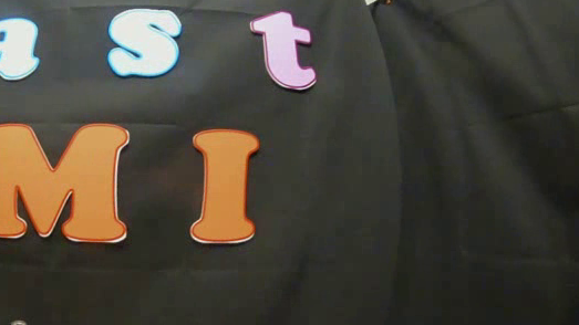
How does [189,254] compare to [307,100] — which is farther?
[307,100]

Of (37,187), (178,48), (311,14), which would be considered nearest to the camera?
(37,187)

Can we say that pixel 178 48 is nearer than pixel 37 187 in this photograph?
No

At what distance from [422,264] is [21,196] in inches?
42.93

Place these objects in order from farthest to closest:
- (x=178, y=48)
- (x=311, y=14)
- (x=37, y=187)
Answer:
(x=311, y=14) → (x=178, y=48) → (x=37, y=187)

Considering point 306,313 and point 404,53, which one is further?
point 404,53

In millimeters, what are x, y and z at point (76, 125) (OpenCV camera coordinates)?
(-494, -113, 732)

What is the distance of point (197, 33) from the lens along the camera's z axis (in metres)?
0.910

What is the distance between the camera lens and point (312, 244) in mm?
935

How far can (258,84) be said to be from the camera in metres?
0.949

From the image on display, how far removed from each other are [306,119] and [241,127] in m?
0.191

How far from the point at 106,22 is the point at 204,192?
590mm

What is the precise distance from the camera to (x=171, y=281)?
0.772 metres

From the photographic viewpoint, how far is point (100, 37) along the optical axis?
79.6 cm

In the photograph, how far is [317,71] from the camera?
3.408 ft

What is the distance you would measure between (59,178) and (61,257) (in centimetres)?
21.8

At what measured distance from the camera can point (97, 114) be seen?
75.8 centimetres

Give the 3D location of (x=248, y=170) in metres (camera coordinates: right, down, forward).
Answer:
(-0.104, 0.024, 0.894)

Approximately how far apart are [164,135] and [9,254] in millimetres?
513

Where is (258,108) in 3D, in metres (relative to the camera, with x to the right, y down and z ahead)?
(-0.076, -0.159, 0.934)

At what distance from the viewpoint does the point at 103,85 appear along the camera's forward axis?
0.777 m

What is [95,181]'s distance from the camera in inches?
28.72

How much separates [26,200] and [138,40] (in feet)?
1.846
